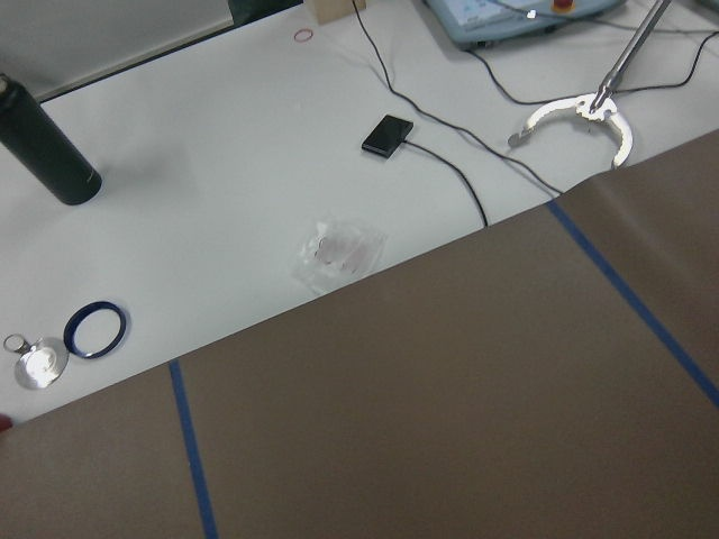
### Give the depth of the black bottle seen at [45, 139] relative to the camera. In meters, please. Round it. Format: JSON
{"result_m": 0.75}

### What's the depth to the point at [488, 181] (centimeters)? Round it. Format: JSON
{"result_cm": 73}

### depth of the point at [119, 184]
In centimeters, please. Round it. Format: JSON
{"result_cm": 84}

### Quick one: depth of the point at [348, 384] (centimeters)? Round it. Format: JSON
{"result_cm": 47}

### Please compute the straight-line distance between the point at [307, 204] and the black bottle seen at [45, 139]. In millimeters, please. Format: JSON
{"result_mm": 391}

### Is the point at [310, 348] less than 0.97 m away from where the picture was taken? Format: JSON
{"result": true}

